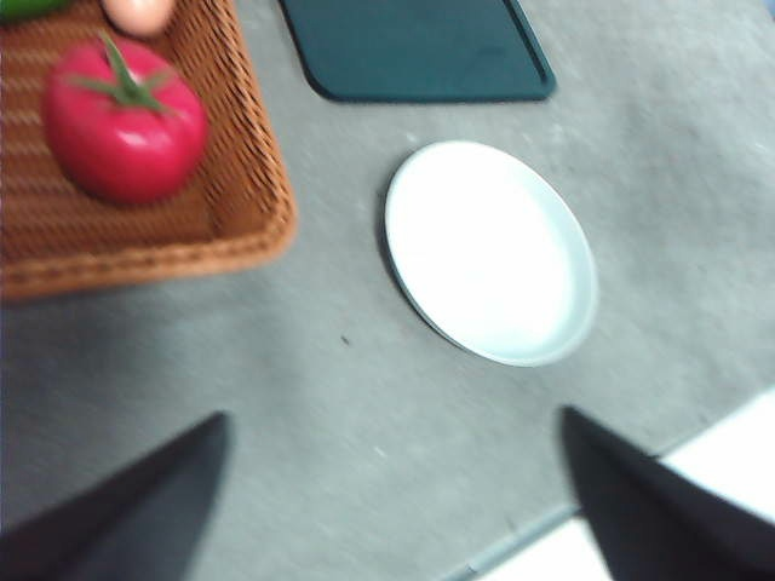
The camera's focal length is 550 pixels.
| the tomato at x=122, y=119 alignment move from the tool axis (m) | 0.134 to the left / 0.055 up |
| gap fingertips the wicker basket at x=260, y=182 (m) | 0.225 |
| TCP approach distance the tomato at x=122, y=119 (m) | 0.177 |
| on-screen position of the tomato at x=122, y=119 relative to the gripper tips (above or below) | above |
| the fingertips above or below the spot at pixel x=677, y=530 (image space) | above |
